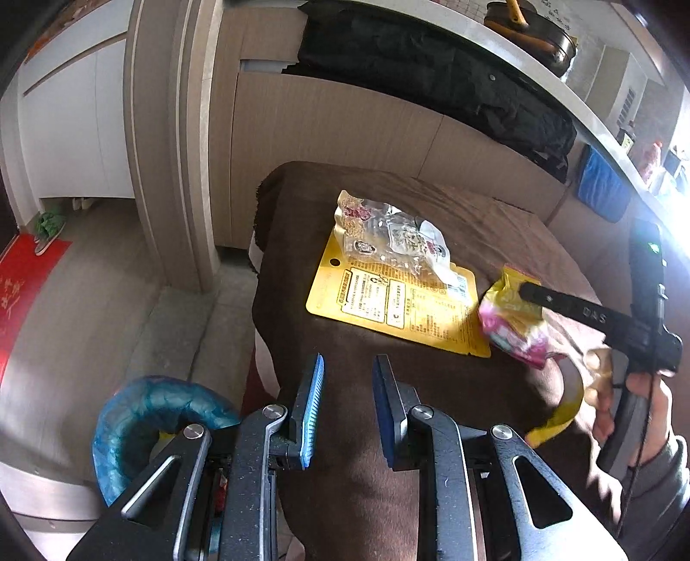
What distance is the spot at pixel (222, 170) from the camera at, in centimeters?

55.0 centimeters.

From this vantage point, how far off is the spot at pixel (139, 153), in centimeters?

Close to 36.8 centimeters.

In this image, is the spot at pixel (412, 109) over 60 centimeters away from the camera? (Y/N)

N.

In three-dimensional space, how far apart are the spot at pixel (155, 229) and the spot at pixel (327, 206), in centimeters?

I get 54.5 centimeters.

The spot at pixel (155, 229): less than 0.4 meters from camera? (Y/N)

N.

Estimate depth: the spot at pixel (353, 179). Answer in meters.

0.300 meters.

